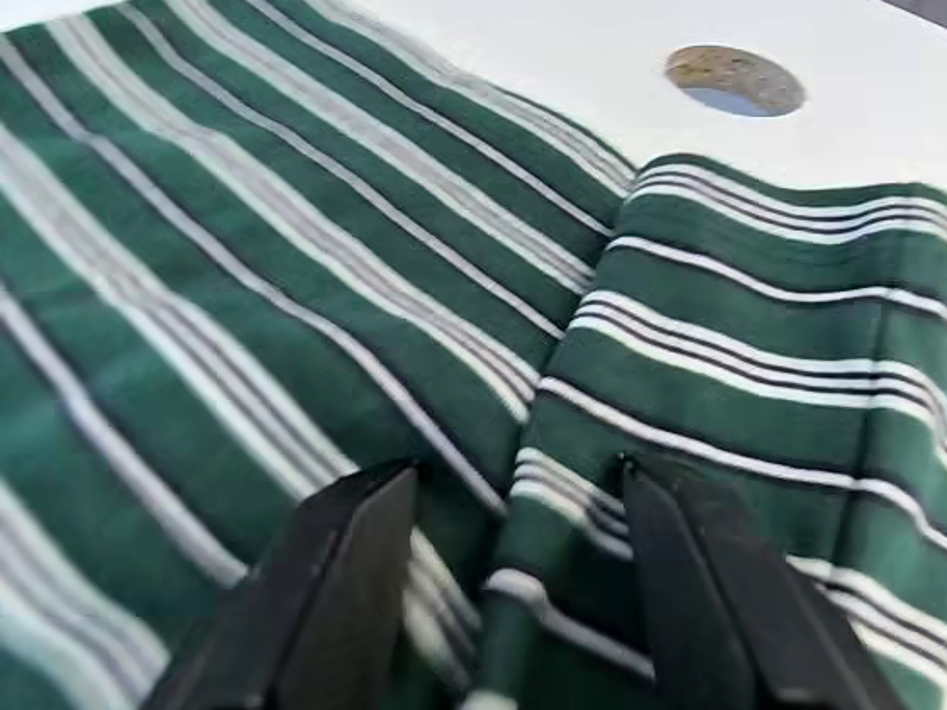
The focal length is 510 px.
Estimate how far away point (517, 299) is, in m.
0.130
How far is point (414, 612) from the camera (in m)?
0.089
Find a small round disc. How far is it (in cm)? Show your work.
Pixel: (732, 80)
Endpoints: (667, 59), (802, 104)
Size in the image = √((802 - 667)² + (104 - 59)²) = 142 px
Real size ≈ 5.6 cm
Depth = focal length · real size / size in the image = 510 · 5.6 / 142 = 20.1 cm
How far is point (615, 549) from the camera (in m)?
0.094
